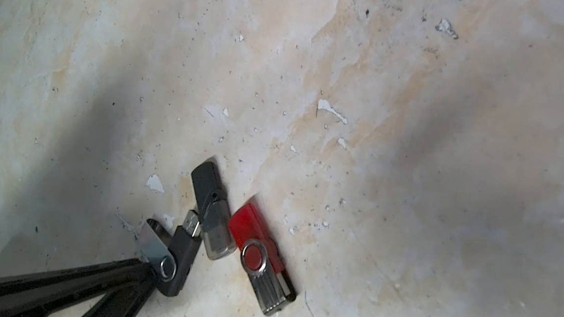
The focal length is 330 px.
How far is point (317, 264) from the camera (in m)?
0.169
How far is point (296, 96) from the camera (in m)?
0.183
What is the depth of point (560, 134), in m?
0.124
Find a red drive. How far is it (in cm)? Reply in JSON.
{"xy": [262, 263], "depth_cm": 17.4}
